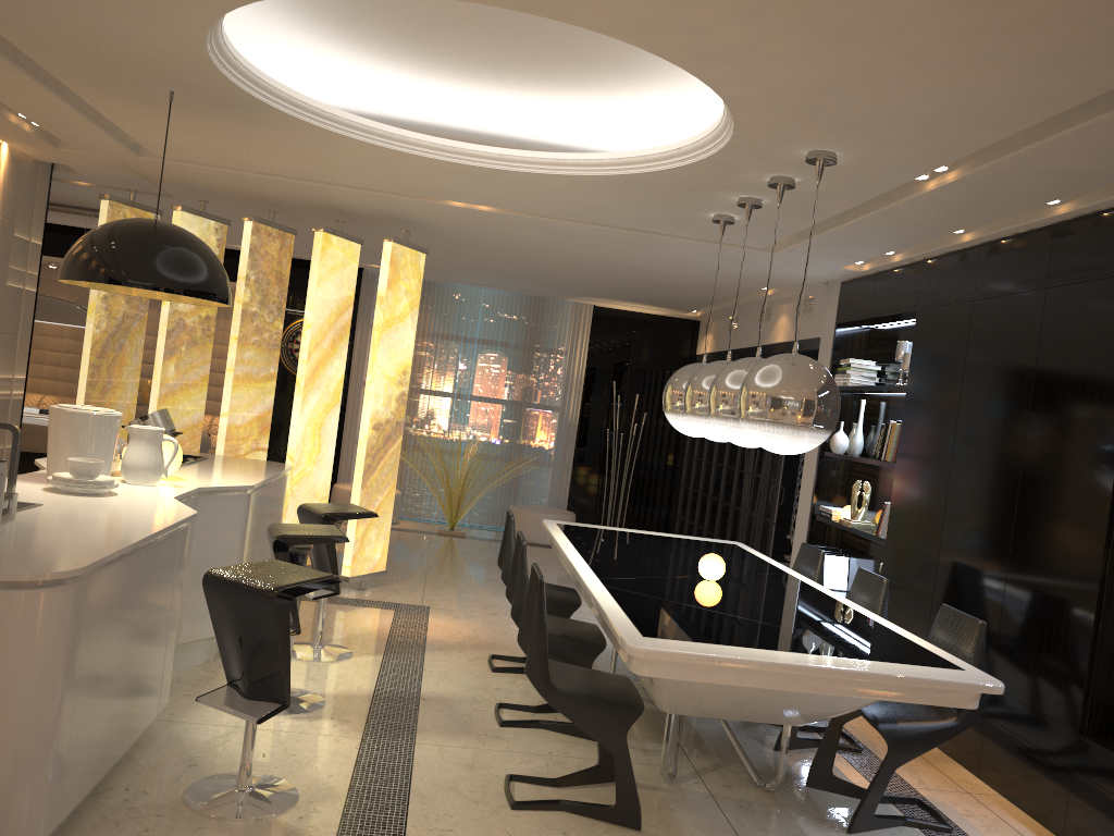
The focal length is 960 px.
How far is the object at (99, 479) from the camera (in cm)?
389.4
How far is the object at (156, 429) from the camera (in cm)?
535.1
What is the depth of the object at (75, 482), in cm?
389.5
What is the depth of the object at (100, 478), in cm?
389.4
